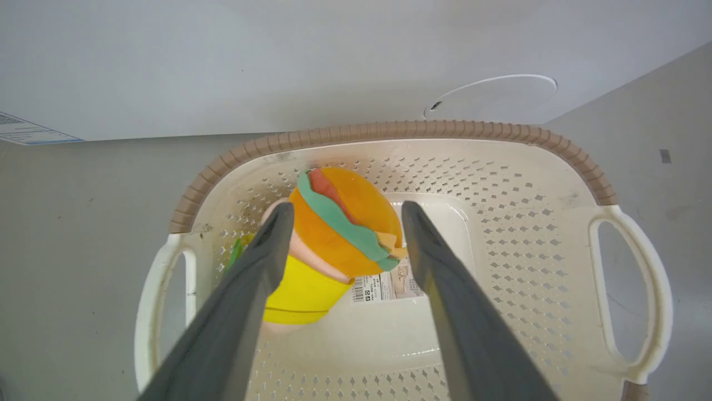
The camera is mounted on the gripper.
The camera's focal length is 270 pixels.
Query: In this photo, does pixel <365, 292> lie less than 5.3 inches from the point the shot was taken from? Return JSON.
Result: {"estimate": false}
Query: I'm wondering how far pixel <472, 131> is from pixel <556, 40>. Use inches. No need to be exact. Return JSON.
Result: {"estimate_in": 3}
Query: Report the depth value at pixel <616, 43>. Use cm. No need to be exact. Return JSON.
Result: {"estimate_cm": 17}
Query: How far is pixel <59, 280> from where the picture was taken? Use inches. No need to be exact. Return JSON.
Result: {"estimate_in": 12}
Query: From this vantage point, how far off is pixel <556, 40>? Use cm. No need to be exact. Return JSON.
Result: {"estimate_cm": 17}
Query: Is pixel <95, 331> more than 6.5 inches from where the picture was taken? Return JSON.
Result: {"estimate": true}
